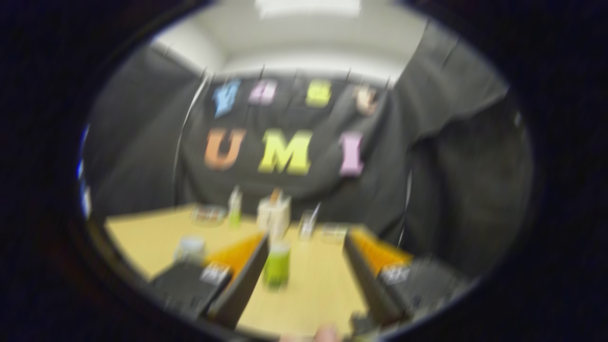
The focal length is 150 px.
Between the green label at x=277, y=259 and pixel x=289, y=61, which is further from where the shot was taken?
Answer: Pixel x=289, y=61 lies farther out.
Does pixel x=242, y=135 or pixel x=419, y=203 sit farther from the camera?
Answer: Pixel x=242, y=135 is further away.
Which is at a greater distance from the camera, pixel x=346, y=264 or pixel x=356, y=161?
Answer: Pixel x=356, y=161, it's more distant.
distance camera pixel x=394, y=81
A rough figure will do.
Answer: That's 42 in.
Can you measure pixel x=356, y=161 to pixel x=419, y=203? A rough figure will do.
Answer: It's about 21 in.
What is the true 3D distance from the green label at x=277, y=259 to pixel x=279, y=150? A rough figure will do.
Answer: Roughly 34 in.
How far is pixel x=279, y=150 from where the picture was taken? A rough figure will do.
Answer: It's 40 in away.
